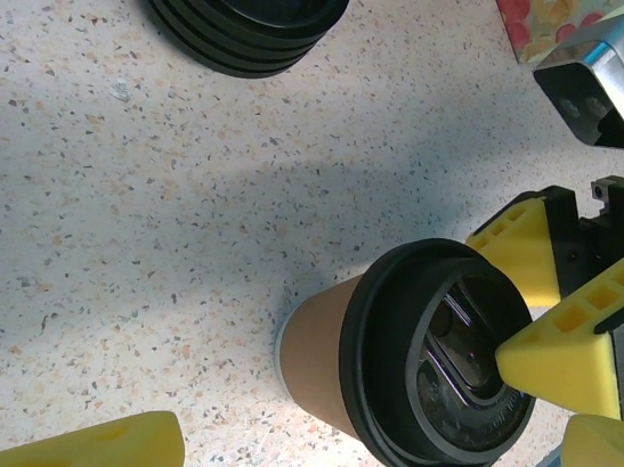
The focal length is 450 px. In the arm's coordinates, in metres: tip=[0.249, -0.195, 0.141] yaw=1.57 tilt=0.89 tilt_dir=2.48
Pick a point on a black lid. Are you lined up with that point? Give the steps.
Black lid: pixel (431, 409)
Where the gripper would land if lowered straight down: (196, 392)
Error right in the image ~ 0.046 m
Error up in the image ~ -0.001 m
Image right, in the arm's axes = (cos(yaw), sin(yaw)) = (cos(1.57), sin(1.57)) = (0.001, 1.000)
Image up, in the arm's axes = (-sin(yaw), cos(yaw)) = (-1.000, 0.001)
Move = error right * image right + error up * image up = 0.046 * (0.001, 1.000) + (-0.001) * (-1.000, 0.001) = (0.001, 0.046) m
New position = tip + move = (0.249, -0.195) + (0.001, 0.046) = (0.250, -0.149) m
Distance to move = sqrt(0.001**2 + 0.046**2) = 0.046 m
Lined up (within 0.02 m)? 0.046 >= 0.02, so no
